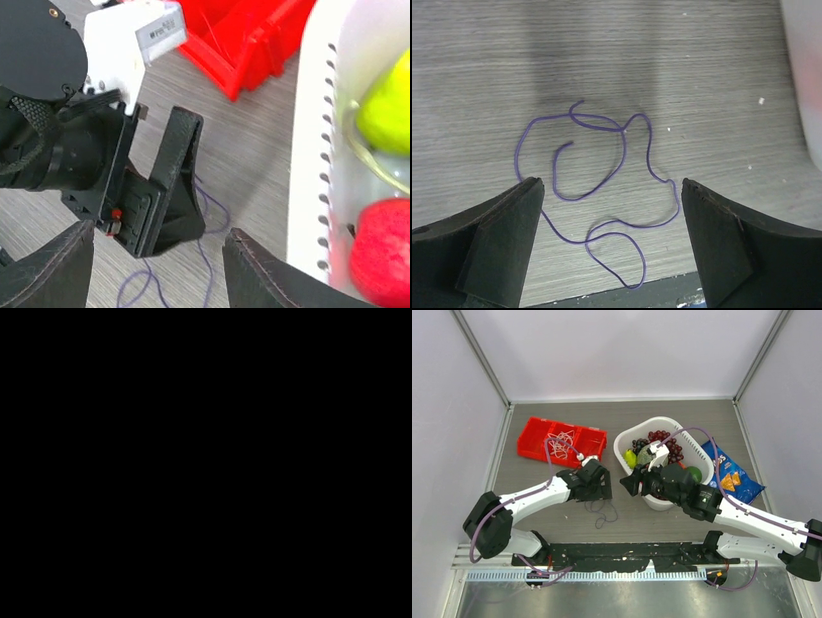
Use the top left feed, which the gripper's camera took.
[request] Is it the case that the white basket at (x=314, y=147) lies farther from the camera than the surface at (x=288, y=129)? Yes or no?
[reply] No.
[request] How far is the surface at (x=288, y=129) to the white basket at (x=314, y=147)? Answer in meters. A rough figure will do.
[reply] Somewhere around 0.17 m.
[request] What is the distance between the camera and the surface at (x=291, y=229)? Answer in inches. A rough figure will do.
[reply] The camera is 8 in from the surface at (x=291, y=229).
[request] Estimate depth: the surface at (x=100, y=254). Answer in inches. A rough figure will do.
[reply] Somewhere near 16 in.
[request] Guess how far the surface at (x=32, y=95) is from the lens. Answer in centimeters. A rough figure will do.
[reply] The surface at (x=32, y=95) sits about 15 cm away.
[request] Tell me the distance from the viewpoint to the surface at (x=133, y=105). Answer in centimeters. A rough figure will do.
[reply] 24 cm, roughly.
